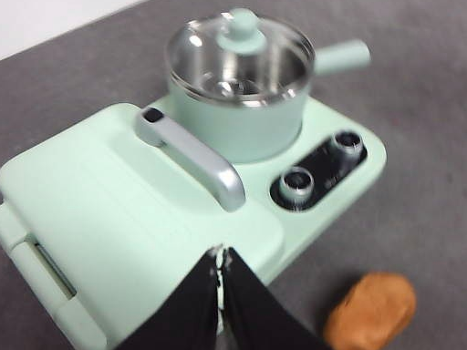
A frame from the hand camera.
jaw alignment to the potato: Right 127 mm; down 175 mm.
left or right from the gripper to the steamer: Right.
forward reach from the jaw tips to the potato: 181 mm.
